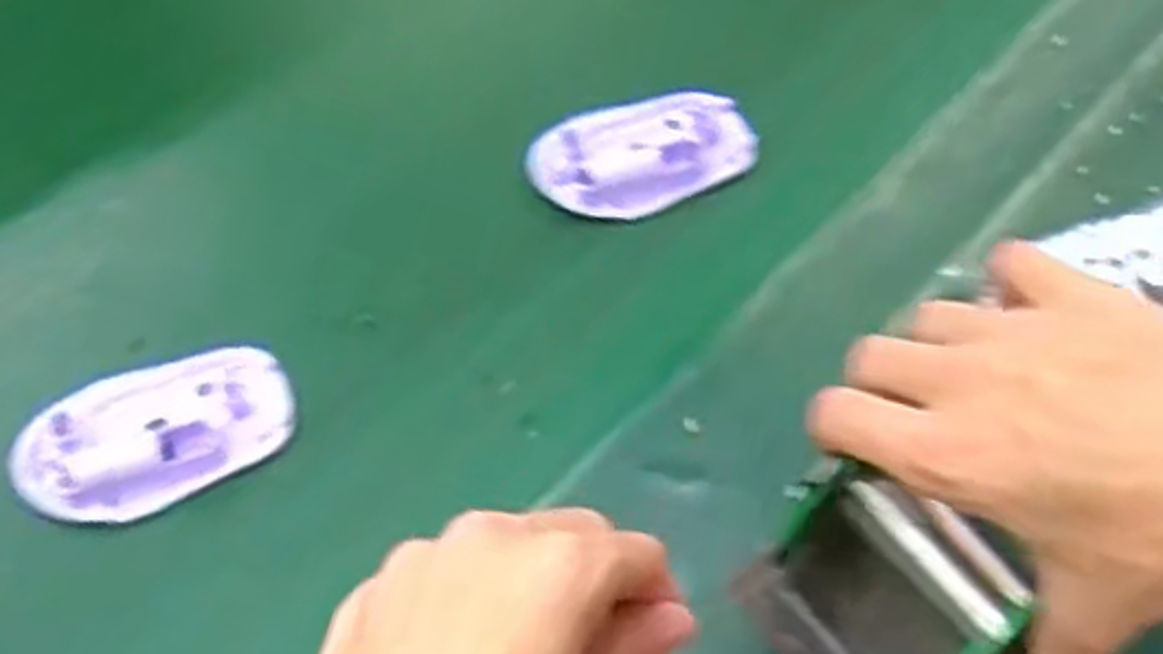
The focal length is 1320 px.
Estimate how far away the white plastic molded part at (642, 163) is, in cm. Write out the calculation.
Endpoints: (530, 184), (755, 134)
Physical size ≈ 10.1 cm
Size in the image = √((755 - 530)² + (184 - 134)²) = 230 px
Distance from the camera = focal length · physical size / size in the image = 1320 · 10.1 / 230 = 58.0 cm
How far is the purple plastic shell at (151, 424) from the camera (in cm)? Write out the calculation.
Endpoints: (12, 485), (292, 391)
Physical size ≈ 11.3 cm
Size in the image = √((292 - 12)² + (485 - 391)²) = 295 px
Distance from the camera = focal length · physical size / size in the image = 1320 · 11.3 / 295 = 50.6 cm
